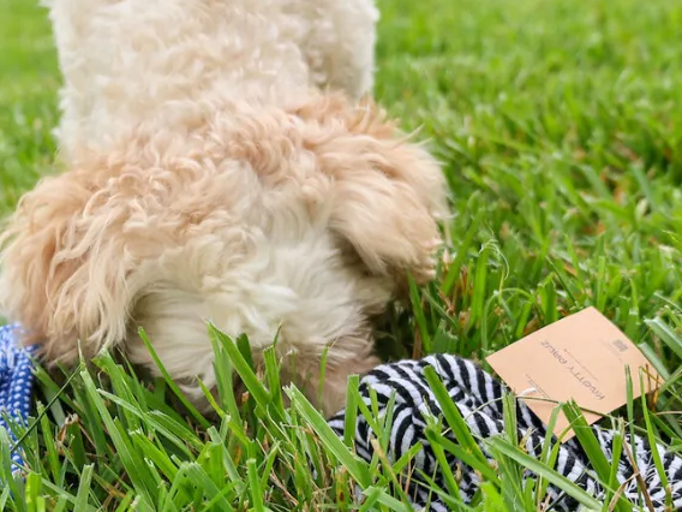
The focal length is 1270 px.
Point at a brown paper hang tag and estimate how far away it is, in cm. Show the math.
Position in the image: (575, 369)
Edges: (491, 369), (654, 369)
Apparent size = 654 − 491 = 163 px
True size ≈ 7.9 cm
Distance from the camera = focal length × true size ÷ apparent size = 1270 × 7.9 ÷ 163 = 61.6 cm
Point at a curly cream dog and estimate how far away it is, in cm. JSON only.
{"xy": [210, 88], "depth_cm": 79.2}
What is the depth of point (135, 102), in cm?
80.8
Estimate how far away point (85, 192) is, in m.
0.705
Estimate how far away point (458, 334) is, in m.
0.699
